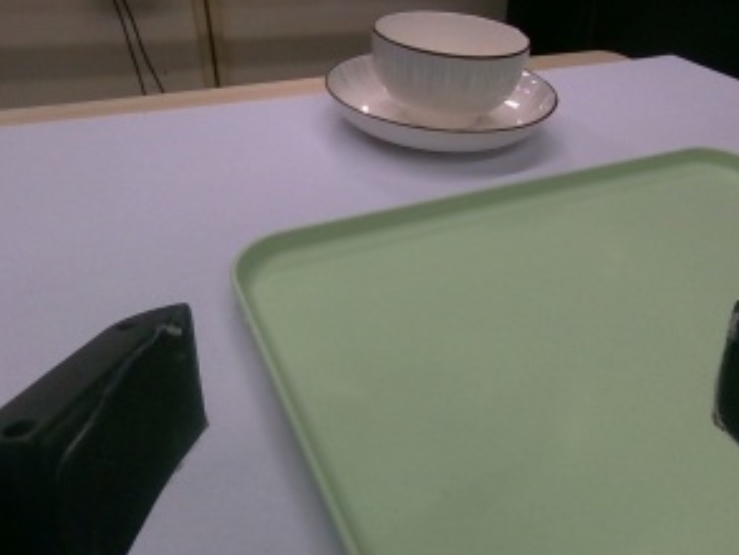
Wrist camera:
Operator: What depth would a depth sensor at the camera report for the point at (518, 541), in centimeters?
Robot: approximately 17.5 centimetres
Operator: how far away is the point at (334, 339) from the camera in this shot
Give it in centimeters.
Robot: approximately 24.4 centimetres
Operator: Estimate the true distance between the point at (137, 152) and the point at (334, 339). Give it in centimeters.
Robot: approximately 23.1 centimetres
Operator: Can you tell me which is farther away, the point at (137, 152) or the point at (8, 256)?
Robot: the point at (137, 152)
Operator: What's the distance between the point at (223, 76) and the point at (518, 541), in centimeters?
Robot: approximately 157.9 centimetres
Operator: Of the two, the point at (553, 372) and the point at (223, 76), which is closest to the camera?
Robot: the point at (553, 372)
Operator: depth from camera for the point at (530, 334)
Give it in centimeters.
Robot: approximately 25.0 centimetres
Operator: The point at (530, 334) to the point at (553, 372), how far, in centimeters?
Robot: approximately 2.3 centimetres
